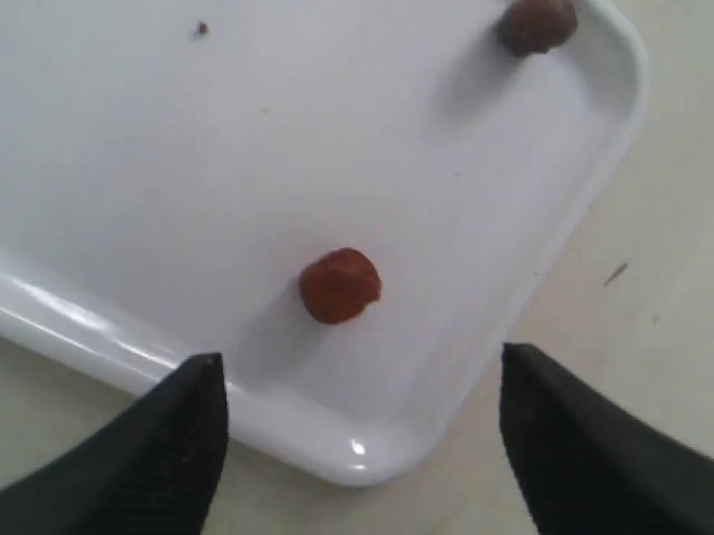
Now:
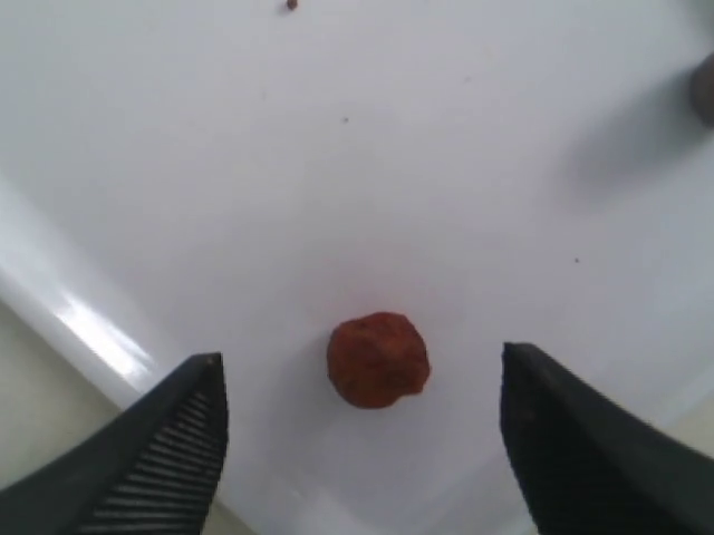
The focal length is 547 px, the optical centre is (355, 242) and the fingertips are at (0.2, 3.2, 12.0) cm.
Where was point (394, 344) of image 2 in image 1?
[352, 266]
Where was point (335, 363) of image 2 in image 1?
[309, 296]
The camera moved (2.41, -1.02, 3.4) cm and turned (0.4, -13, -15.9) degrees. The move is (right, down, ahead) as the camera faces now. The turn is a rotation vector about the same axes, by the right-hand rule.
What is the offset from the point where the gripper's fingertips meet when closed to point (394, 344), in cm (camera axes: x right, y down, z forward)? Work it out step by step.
Match in image 1: (352, 266)
Lens distortion: small
Without the rotation = (352, 266) rotated by (-0.4, 13, 15.9) degrees = (469, 286)
Shift in x = 469 − 394 = 75 px
Pixels from centre = 469 − 355 = 114 px
Depth = (focal length × move right − pixels from centre × move ahead) / shift = (547 × 2.41 − 114 × 3.4) / 75 = (1318.27 − 387.6) / 75 = 930.67 / 75 = 12.4 cm
Right of the camera = (x − centre x) × depth / focal length = (394 − 355) × 12.4 / 547 = 0.9 cm
Down from the camera = (y − centre y) × depth / focal length = (344 − 242) × 12.4 / 547 = 2.3 cm
Offset = (right, down, depth) − fingertips = (0.9, 2.3, 12.4) − (0.2, 3.2, 12.0) = (0.7, -0.9, 0.4) cm
Is that point where the fingertips would close? maybe
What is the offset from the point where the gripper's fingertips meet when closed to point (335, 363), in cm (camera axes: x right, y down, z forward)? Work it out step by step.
Match in image 1: (309, 296)
Lens distortion: small
Without the rotation = (309, 296) rotated by (-0.4, 13, 15.9) degrees = (418, 303)
Shift in x = 418 − 335 = 83 px
Pixels from centre = 418 − 355 = 63 px
Depth = (focal length × move right − pixels from centre × move ahead) / shift = (547 × 2.41 − 63 × 3.4) / 83 = (1318.27 − 214.2) / 83 = 1104.07 / 83 = 13.3 cm
Right of the camera = (x − centre x) × depth / focal length = (335 − 355) × 13.3 / 547 = -0.5 cm
Down from the camera = (y − centre y) × depth / focal length = (363 − 242) × 13.3 / 547 = 2.9 cm
Offset = (right, down, depth) − fingertips = (-0.5, 2.9, 13.3) − (0.2, 3.2, 12.0) = (-0.7, -0.3, 1.3) cm
Is that point where the fingertips would close? maybe
